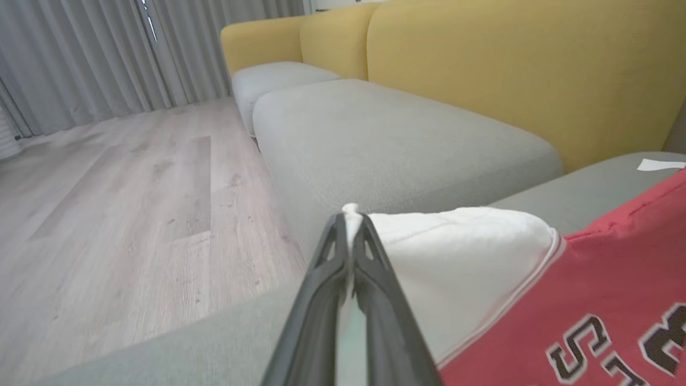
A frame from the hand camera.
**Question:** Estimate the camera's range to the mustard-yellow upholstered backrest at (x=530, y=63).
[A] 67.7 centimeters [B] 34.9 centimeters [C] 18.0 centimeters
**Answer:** A

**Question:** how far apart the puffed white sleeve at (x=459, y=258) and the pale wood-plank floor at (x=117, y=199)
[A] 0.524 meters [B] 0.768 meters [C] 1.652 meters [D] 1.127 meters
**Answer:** C

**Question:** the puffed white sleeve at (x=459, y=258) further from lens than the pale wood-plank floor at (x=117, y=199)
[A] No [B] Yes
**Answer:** A

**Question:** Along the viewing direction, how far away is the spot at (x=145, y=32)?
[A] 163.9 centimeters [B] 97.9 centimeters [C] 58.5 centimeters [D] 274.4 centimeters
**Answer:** D

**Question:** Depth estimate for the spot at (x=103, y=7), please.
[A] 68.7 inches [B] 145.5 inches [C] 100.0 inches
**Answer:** C

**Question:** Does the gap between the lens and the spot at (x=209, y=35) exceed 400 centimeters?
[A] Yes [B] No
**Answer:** B

